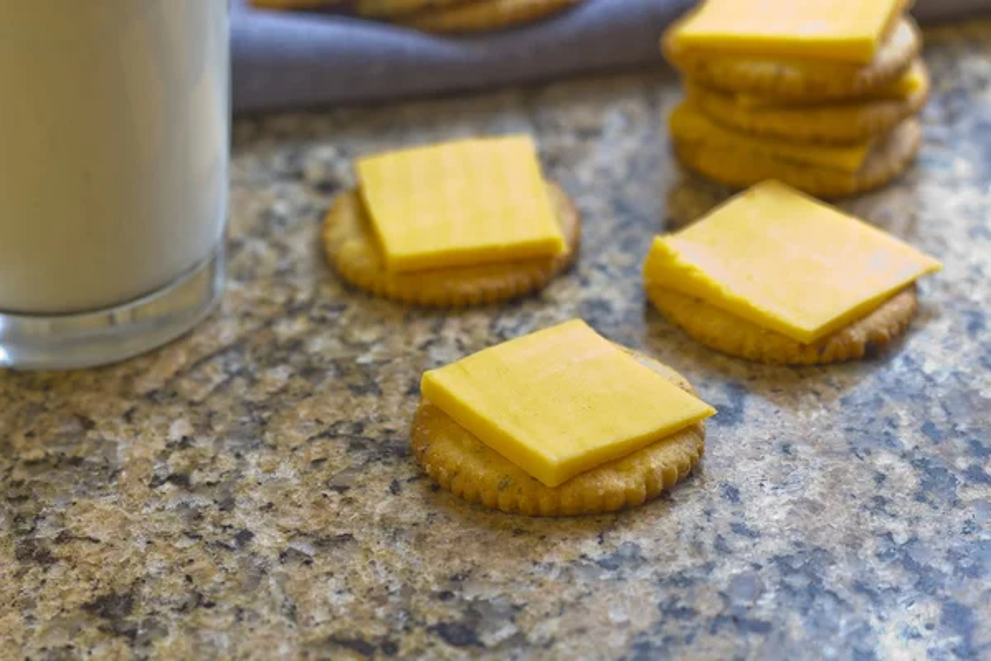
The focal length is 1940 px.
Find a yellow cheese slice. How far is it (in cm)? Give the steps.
Location: (787, 261)
Endpoints: (651, 252), (938, 268)
Apparent span = sqrt((938 - 651)^2 + (268 - 252)^2) = 287 px
Physical span: about 5.2 cm
Depth = focal length * physical span / apparent span = 1940 * 5.2 / 287 = 35.1 cm
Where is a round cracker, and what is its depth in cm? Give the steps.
Location: (560, 499)
Endpoints: (425, 466), (696, 463)
Apparent span = sqrt((696 - 425)^2 + (466 - 463)^2) = 271 px
Physical span: about 4.3 cm
Depth = focal length * physical span / apparent span = 1940 * 4.3 / 271 = 30.8 cm
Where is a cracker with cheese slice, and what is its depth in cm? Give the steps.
Location: (557, 423)
Endpoints: (415, 423), (702, 427)
Apparent span = sqrt((702 - 415)^2 + (427 - 423)^2) = 287 px
Physical span: about 4.7 cm
Depth = focal length * physical span / apparent span = 1940 * 4.7 / 287 = 31.8 cm
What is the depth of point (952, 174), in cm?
39.9
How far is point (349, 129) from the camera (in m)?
0.419
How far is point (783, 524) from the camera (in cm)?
31.0
